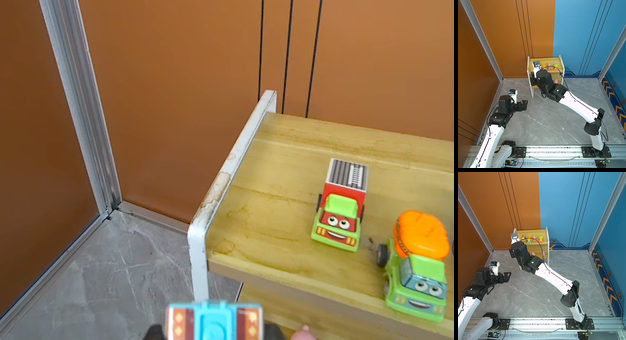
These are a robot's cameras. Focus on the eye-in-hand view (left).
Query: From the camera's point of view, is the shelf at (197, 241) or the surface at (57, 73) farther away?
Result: the surface at (57, 73)
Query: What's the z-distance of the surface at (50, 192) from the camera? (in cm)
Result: 64.0 cm
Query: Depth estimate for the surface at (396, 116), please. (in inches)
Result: 17.6 in
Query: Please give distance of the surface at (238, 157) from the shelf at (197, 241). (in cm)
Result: 7.9 cm
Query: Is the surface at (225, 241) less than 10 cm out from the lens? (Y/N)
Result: N
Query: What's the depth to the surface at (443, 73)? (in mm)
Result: 399 mm
